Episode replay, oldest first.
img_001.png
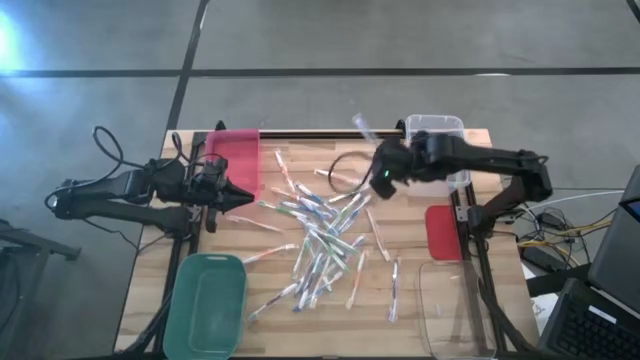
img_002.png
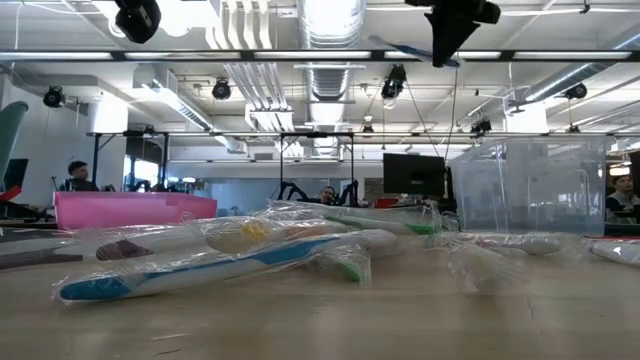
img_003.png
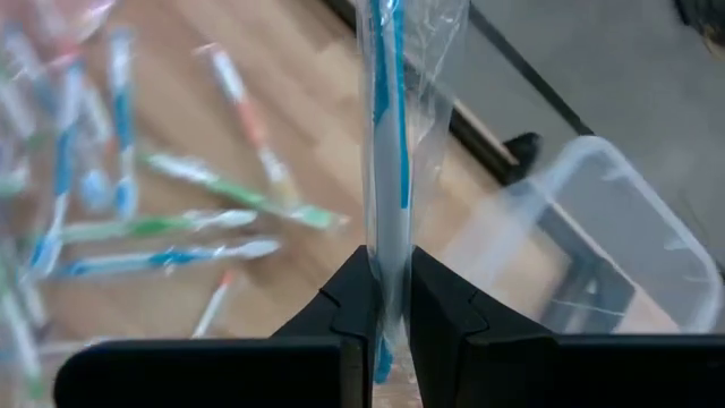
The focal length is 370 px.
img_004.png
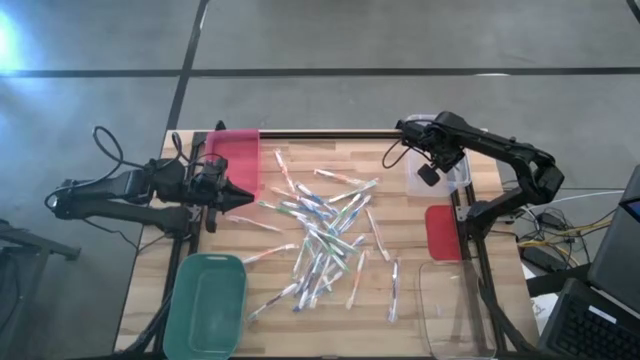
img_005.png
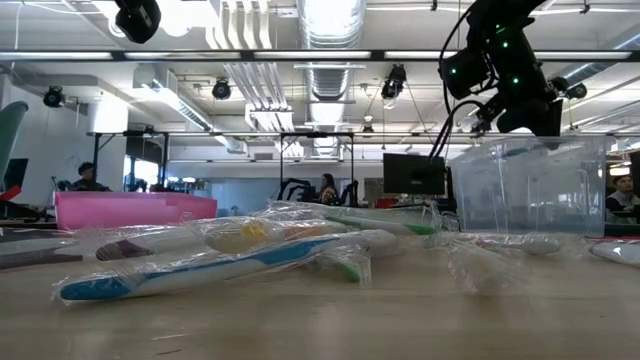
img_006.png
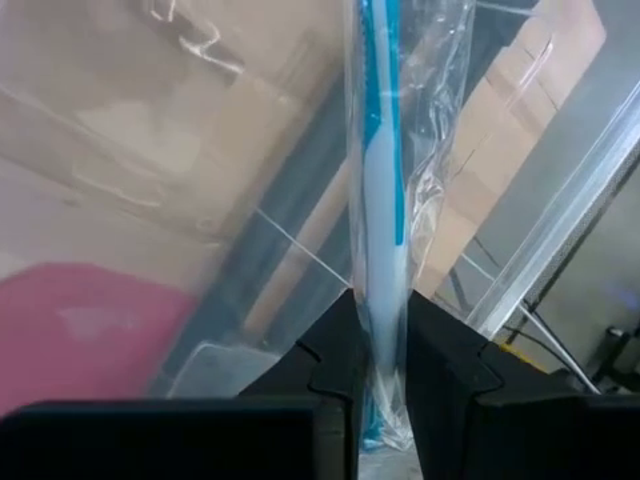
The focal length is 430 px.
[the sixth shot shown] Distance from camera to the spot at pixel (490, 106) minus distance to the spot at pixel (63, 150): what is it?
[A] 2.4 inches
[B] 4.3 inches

B

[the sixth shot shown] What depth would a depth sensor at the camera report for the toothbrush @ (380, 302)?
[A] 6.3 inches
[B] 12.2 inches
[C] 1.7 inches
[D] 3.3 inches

D

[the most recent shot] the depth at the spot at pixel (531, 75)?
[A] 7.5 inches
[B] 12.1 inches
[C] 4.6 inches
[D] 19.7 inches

B

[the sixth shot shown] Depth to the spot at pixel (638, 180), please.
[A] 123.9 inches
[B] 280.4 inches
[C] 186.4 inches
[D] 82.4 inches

D

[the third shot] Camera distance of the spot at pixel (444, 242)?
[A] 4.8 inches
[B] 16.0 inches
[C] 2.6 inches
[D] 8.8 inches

B

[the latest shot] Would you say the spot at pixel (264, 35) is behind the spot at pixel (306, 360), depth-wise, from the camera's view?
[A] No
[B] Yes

B

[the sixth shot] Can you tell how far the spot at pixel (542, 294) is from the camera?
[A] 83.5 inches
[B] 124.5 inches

A

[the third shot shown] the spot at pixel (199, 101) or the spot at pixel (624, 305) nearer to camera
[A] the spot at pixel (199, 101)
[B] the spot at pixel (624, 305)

A

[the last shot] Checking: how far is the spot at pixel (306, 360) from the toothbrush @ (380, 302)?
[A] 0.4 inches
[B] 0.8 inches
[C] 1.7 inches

B

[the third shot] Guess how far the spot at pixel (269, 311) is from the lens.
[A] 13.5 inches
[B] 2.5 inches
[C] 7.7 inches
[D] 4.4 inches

A

